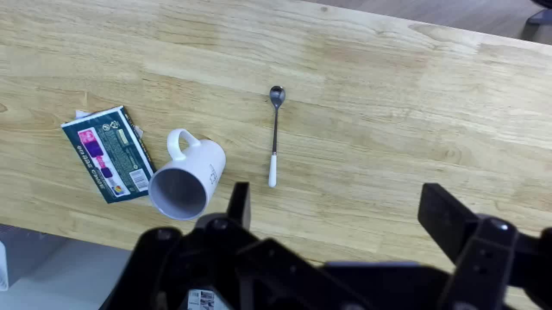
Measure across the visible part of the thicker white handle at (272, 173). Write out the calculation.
Physical size ≈ 5.8 cm
Opposite edges: (272, 154), (272, 187)
Size in pixels = 187 - 154 = 33 px
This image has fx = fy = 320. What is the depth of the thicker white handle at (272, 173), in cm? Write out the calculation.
Distance = focal length * physical size / size in pixels = 320 * 5.8 / 33 = 56.2 cm
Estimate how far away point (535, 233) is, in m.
0.54
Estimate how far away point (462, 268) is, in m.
0.09
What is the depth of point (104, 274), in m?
1.25
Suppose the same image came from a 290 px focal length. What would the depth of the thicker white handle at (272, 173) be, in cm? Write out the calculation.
Distance = focal length * physical size / size in pixels = 290 * 5.8 / 33 = 51.0 cm
